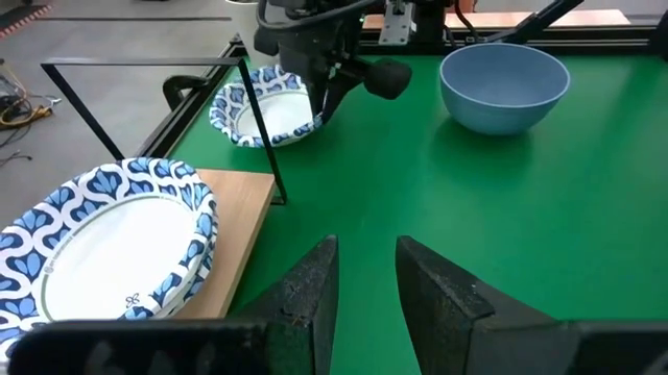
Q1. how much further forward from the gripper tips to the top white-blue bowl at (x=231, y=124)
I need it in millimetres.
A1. Approx. 385 millimetres.

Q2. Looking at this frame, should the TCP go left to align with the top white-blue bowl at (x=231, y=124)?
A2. yes

